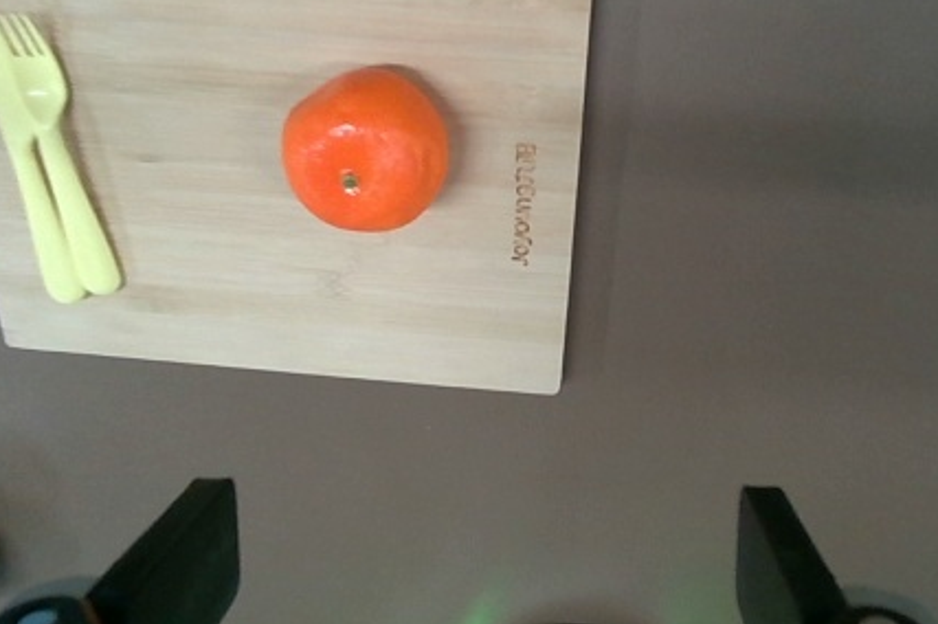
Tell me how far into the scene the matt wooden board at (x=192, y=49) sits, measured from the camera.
~0.413 m
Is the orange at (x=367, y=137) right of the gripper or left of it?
left
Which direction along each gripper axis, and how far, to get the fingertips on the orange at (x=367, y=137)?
0.066 m to the left / 0.076 m up / 0.212 m forward
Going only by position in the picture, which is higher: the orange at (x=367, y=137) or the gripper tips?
the orange at (x=367, y=137)
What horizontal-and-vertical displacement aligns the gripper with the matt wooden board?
0.161 m to the left / 0.119 m up
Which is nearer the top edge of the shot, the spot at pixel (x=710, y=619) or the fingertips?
the fingertips
